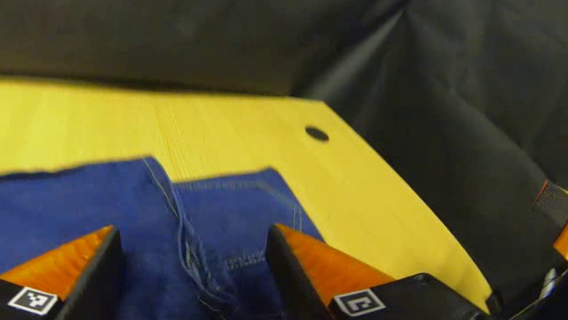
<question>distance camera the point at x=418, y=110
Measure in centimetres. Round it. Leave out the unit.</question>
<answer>69</answer>
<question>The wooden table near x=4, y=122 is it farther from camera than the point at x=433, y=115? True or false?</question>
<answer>false</answer>
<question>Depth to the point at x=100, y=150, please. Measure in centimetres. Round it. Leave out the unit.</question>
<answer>29</answer>
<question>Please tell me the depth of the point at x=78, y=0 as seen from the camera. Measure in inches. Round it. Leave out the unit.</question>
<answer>10</answer>
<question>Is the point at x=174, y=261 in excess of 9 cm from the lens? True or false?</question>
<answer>true</answer>
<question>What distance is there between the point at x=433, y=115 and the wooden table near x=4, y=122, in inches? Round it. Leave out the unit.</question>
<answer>34</answer>
